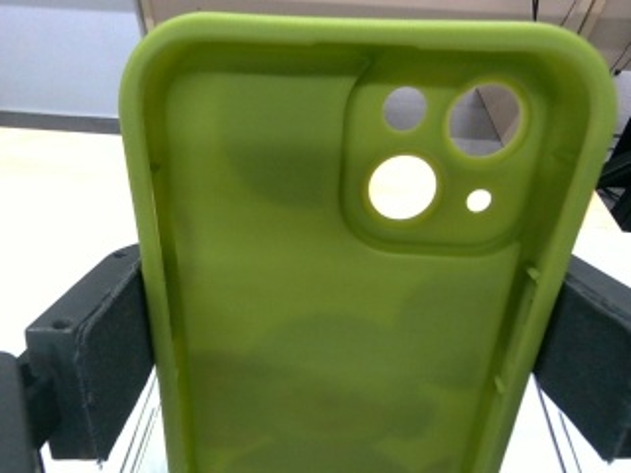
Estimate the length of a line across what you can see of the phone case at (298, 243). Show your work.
Physical span ≈ 7.7 cm
Edges: (140, 243), (572, 243)
Apparent span = 572 − 140 = 432 px
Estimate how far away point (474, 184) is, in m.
0.078
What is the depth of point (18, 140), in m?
0.354
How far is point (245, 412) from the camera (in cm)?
9.8
